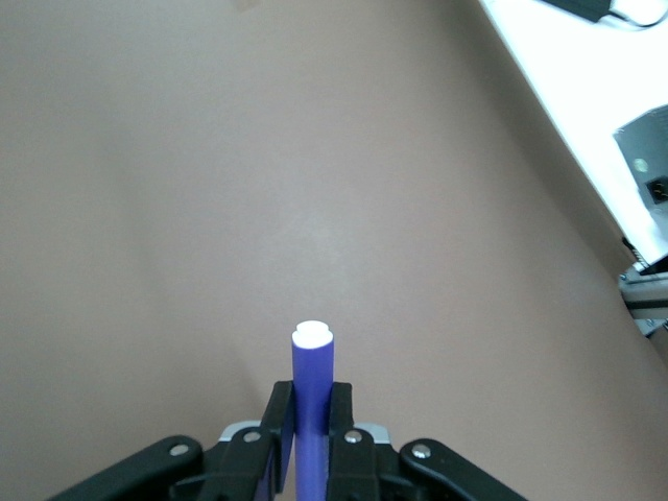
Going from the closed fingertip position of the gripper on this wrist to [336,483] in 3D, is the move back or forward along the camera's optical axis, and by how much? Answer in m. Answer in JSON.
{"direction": "back", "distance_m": 0.073}

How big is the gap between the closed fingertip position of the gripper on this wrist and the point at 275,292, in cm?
25.2

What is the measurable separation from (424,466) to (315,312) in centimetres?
31.1

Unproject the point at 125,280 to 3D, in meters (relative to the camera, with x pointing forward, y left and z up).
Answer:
(0.392, 0.206, -0.025)

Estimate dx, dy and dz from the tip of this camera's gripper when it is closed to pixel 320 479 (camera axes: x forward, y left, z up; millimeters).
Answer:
(4, -3, -32)

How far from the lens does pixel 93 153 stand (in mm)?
410

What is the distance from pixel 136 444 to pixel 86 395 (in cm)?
6.5

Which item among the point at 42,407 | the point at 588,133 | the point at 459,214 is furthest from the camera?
the point at 588,133

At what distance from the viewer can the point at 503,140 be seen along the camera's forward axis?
0.48m

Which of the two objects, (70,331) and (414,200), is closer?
(70,331)

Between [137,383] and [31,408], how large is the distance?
0.298 ft

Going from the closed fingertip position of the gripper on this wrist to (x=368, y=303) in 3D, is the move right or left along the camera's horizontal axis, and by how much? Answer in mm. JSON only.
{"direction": "right", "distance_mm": 43}

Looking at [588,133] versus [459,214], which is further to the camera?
[588,133]

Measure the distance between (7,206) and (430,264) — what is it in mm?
428

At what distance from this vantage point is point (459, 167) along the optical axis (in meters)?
0.46

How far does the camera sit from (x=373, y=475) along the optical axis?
96 mm

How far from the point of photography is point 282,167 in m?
0.43

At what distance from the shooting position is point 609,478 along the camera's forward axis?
41.9cm

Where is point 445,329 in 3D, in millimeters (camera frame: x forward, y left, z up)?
(426, -114, -78)

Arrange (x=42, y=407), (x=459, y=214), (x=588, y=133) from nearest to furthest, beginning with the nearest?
(x=42, y=407) < (x=459, y=214) < (x=588, y=133)

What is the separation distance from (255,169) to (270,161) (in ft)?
0.06

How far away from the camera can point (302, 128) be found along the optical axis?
0.45m

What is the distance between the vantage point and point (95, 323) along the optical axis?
382 millimetres

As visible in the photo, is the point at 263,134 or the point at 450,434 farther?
the point at 263,134

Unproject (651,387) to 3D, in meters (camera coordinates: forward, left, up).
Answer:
(0.443, -0.348, -0.147)

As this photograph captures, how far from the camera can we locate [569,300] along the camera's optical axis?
45.0 cm

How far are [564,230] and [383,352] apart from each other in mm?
256
